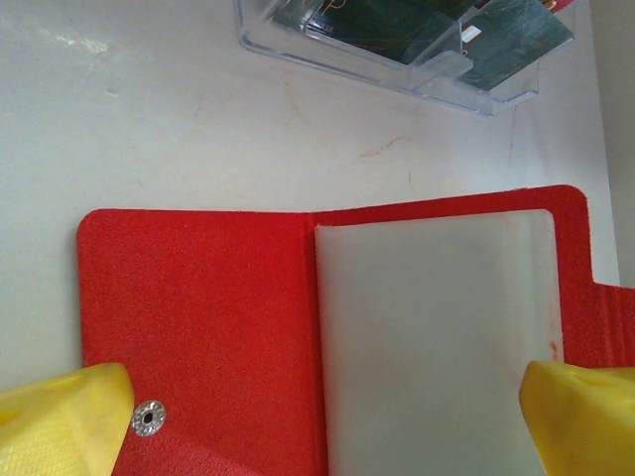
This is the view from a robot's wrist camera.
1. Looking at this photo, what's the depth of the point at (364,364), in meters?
0.123 m
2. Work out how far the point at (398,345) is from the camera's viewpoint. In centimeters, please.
11.7 cm
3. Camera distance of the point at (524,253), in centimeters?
10.5 cm
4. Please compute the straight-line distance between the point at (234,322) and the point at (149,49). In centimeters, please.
8.3 cm
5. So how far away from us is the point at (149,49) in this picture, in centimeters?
11.1 cm
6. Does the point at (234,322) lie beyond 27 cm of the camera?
no
